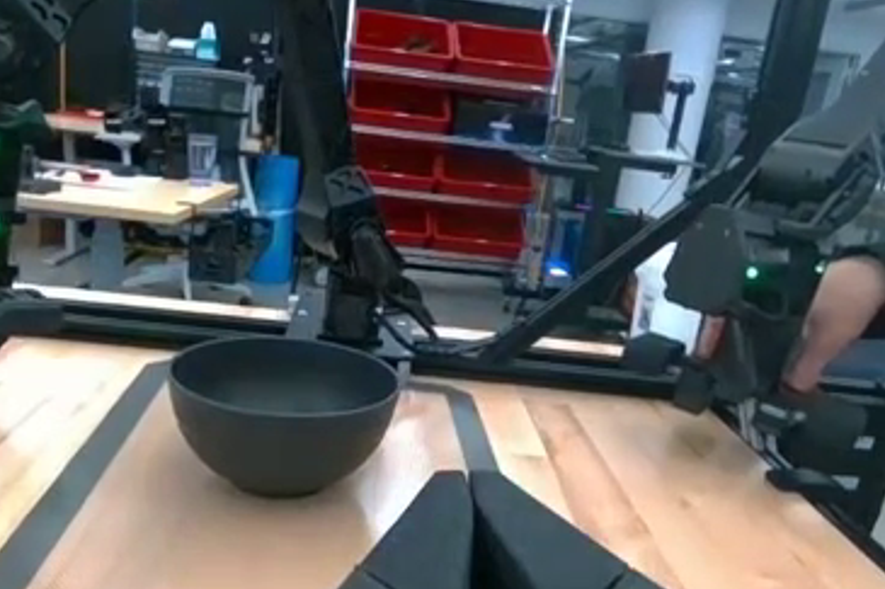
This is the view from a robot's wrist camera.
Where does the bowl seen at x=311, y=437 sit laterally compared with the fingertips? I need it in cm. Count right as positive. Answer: -6.5
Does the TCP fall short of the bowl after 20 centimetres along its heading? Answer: yes
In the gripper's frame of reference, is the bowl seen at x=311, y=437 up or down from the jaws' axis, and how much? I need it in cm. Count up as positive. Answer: -13.6
